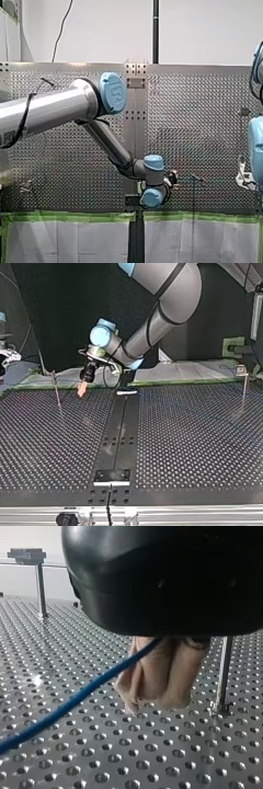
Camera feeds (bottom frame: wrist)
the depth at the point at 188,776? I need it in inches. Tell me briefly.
It's roughly 8.3 inches from the lens.
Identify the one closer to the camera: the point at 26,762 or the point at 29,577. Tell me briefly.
Closer: the point at 26,762
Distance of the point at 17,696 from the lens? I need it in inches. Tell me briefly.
Close to 12.4 inches.
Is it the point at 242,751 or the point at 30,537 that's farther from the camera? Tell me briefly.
The point at 30,537.
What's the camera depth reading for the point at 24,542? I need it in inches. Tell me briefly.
The point at 24,542 sits about 58.4 inches away.
